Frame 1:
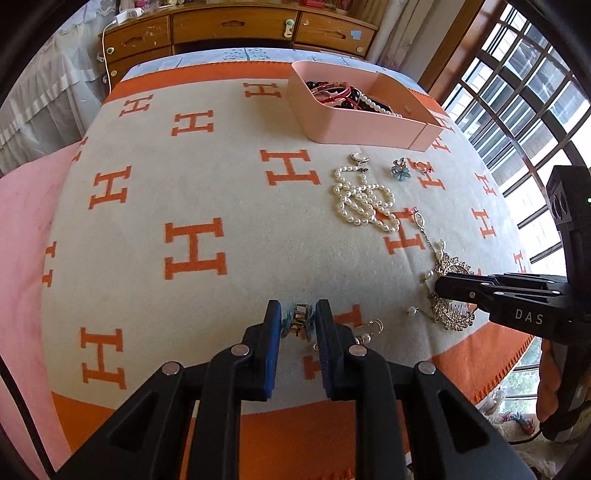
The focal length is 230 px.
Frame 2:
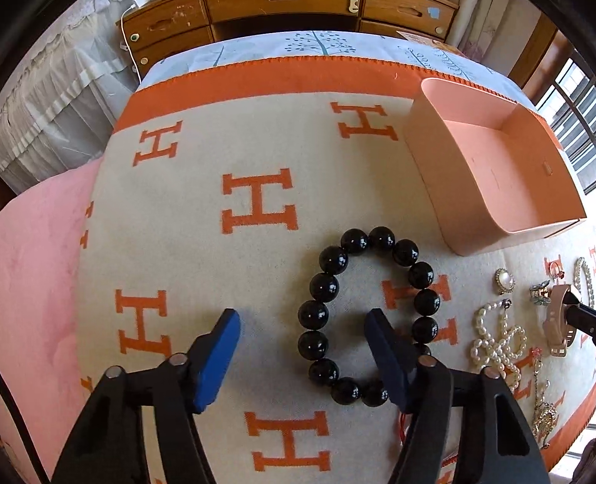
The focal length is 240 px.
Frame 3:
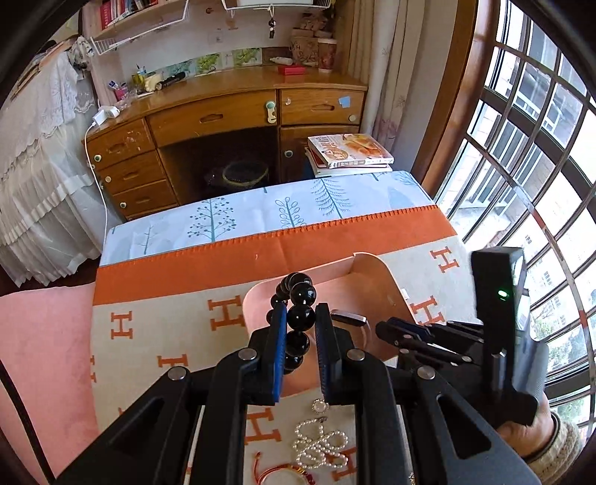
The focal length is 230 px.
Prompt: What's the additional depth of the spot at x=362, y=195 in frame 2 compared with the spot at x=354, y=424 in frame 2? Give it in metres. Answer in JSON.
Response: {"value_m": 0.044}

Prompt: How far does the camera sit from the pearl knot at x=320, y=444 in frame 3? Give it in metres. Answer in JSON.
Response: {"value_m": 0.191}

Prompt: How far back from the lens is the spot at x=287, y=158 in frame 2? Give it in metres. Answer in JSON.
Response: {"value_m": 0.155}

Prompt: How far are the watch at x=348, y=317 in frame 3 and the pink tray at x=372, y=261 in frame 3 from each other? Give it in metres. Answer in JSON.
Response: {"value_m": 0.078}

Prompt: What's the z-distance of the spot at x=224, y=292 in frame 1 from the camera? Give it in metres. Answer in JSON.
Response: {"value_m": 0.145}

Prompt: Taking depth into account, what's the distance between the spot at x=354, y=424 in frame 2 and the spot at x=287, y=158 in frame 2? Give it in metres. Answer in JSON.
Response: {"value_m": 0.172}

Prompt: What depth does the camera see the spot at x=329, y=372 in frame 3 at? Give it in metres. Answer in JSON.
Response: {"value_m": 0.070}

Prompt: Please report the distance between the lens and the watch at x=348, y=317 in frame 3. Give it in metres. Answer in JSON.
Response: {"value_m": 0.252}

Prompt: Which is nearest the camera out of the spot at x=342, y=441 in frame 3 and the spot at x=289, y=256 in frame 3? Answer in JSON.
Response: {"value": "spot at x=342, y=441 in frame 3"}

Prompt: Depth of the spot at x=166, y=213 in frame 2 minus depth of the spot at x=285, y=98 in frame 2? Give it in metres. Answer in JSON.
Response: {"value_m": -0.033}

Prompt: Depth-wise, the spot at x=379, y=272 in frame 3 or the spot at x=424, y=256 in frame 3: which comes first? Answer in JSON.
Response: {"value": "spot at x=379, y=272 in frame 3"}

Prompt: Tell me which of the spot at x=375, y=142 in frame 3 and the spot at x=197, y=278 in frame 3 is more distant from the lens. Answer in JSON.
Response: {"value": "spot at x=375, y=142 in frame 3"}

